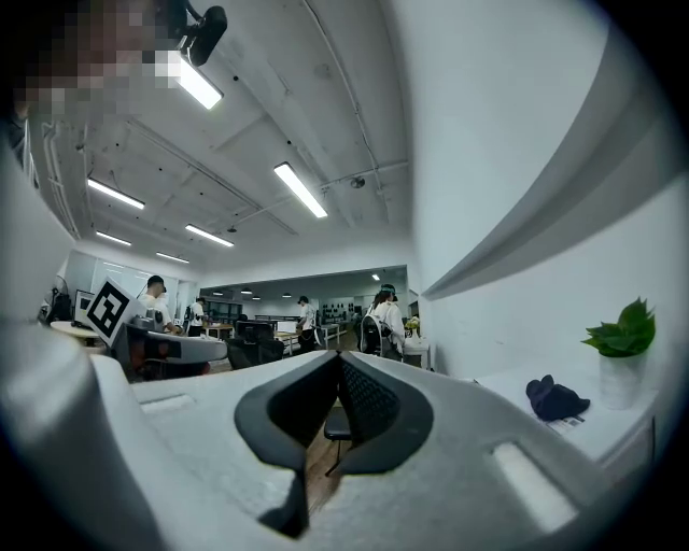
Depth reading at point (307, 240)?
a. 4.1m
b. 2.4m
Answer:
a
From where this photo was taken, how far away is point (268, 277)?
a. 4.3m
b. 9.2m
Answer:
a
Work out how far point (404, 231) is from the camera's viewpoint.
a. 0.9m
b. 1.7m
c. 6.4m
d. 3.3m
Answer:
d
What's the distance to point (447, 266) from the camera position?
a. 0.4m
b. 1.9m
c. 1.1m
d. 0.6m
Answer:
c
